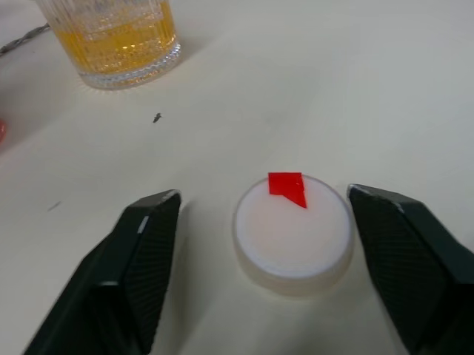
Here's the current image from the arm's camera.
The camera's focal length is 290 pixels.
Q: Does the cap measure less than 2cm from side to side? True or false?
A: False
Q: how far away is the cap from the camera in this shot
A: 9.1cm
